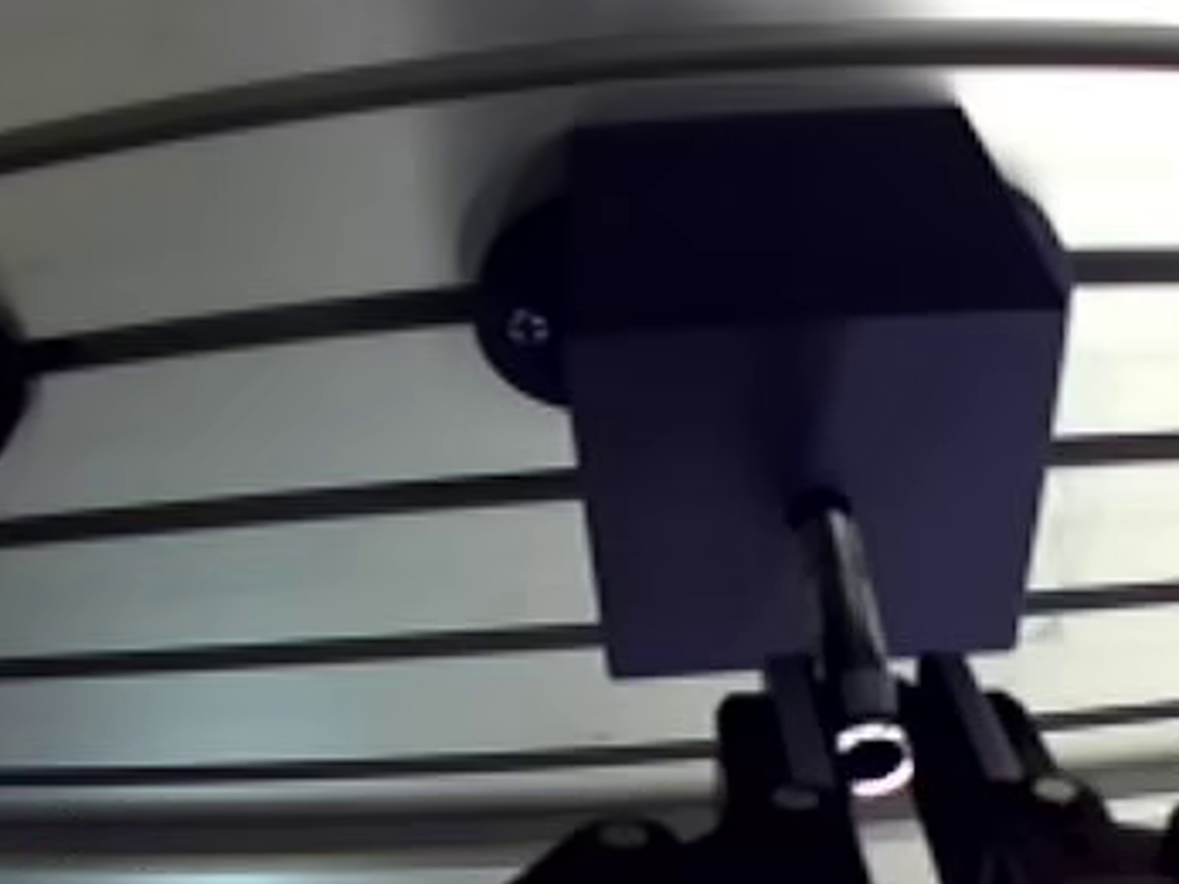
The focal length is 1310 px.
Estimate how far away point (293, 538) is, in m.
0.305
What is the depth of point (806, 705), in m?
0.159
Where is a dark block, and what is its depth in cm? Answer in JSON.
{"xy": [820, 287], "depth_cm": 18.8}
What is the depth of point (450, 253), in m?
0.252
